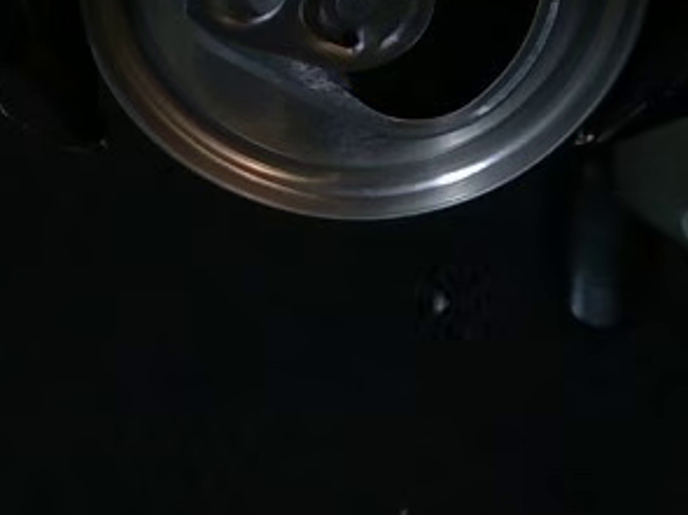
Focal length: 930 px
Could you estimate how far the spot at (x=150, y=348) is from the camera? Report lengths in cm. 62.7
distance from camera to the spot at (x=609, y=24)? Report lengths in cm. 8.9
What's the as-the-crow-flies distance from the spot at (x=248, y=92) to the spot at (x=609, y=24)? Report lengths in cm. 3.5
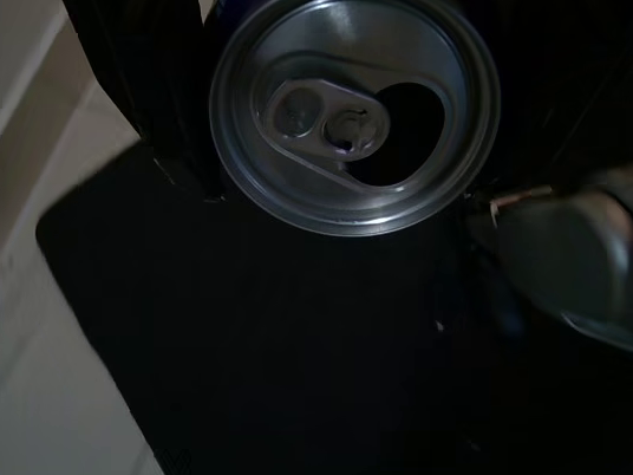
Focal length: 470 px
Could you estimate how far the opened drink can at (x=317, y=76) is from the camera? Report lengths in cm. 7.8
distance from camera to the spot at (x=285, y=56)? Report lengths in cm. 7.5
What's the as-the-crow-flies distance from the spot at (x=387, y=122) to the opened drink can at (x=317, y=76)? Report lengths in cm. 1.4
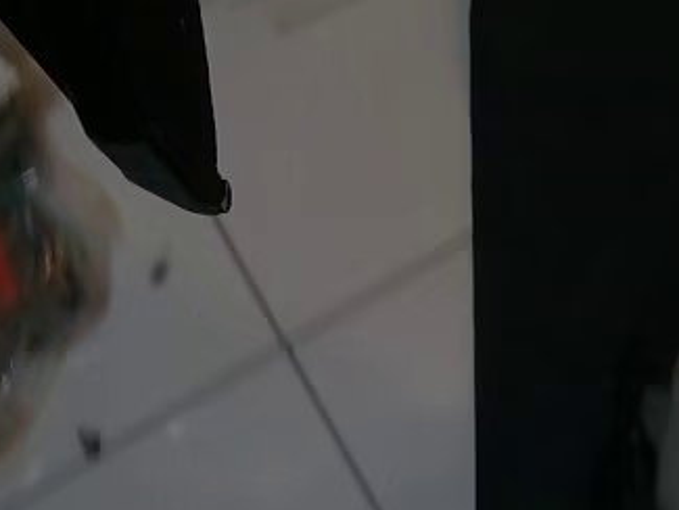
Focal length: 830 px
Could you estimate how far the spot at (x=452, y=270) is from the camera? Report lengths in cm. 61.7
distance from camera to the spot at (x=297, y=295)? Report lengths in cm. 63.2
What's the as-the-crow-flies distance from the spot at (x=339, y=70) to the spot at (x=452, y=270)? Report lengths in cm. 19.6
